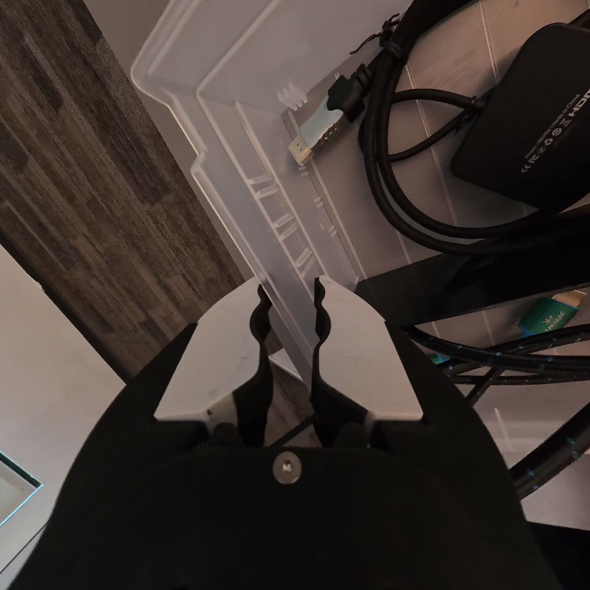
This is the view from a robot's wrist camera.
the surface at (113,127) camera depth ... 1.012 meters
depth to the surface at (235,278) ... 1.194 meters
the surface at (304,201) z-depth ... 0.166 meters
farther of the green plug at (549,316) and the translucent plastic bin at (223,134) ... the green plug
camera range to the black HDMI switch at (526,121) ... 0.121 meters
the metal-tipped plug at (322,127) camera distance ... 0.146 meters
